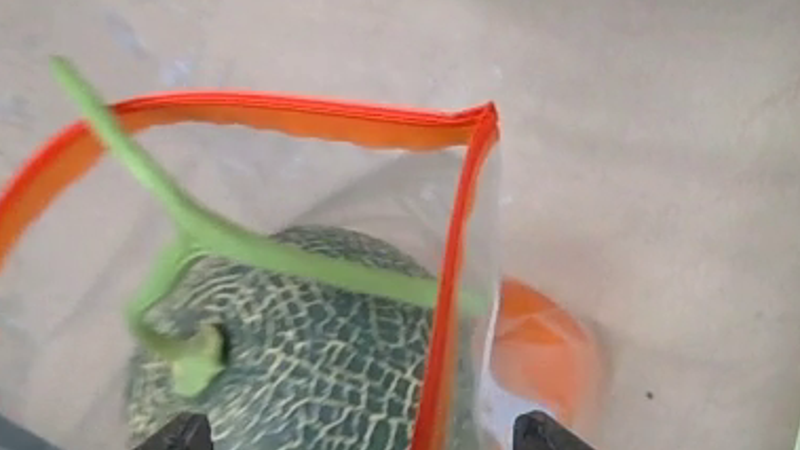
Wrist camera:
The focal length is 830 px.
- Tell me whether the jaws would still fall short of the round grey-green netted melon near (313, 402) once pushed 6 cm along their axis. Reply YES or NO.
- NO.
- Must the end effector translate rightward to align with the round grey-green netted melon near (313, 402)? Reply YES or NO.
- NO.
